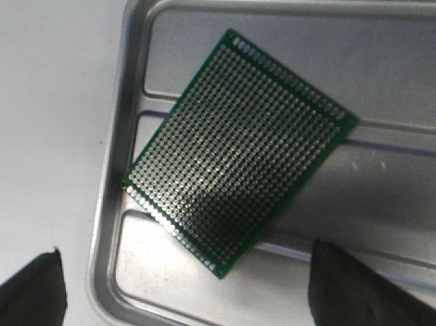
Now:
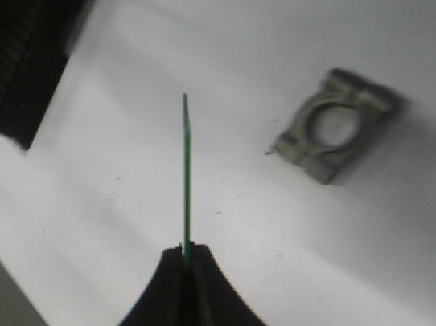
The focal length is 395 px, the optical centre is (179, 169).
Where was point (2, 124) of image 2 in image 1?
out of view
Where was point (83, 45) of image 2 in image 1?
out of view
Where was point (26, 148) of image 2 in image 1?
out of view
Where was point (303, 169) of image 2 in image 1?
out of view
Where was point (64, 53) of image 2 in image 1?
out of view
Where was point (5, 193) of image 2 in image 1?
out of view
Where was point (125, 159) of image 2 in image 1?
out of view
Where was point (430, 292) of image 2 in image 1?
out of view
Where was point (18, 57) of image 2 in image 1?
out of view
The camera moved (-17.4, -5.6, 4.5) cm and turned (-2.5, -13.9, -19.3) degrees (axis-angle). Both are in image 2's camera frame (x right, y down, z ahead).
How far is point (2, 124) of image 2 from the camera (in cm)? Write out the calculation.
Same point in image 1: out of view, so can't triangulate
Depth by eye ≈ 34.9 cm
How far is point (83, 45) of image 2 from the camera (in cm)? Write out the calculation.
Same point in image 1: out of view, so can't triangulate
Depth by eye ≈ 34.4 cm
